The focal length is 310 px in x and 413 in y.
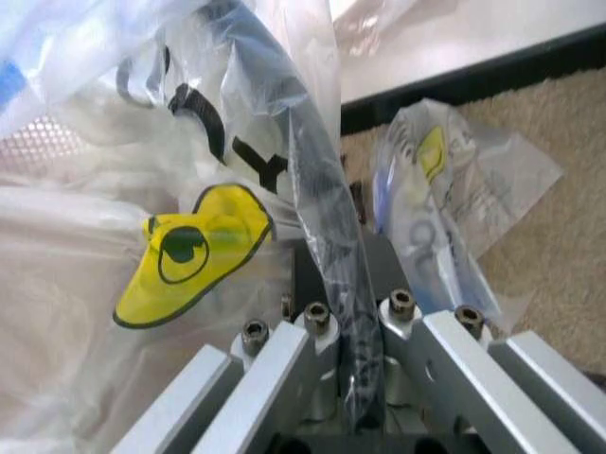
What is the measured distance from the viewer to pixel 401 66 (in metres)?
0.437

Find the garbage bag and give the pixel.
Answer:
[189, 251]

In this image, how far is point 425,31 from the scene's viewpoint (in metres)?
0.395

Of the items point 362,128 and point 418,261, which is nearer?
point 418,261

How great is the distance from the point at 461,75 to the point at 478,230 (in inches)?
6.79

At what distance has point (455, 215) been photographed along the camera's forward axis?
0.388 meters

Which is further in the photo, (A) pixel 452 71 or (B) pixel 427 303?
(A) pixel 452 71

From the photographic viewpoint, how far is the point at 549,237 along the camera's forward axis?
1.165 feet

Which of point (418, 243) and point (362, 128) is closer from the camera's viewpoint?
point (418, 243)

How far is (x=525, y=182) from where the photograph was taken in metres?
0.386

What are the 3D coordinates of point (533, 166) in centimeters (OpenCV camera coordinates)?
(29.6, -6.1, 39.0)

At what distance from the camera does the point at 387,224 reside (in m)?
0.390

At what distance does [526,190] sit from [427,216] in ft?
0.479

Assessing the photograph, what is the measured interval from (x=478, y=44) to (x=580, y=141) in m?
0.153

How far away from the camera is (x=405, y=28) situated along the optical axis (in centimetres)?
39.5

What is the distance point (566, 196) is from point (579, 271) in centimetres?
7.5

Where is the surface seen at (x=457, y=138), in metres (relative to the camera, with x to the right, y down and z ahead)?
(0.198, -0.088, 0.389)

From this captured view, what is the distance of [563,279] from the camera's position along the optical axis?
1.091 ft
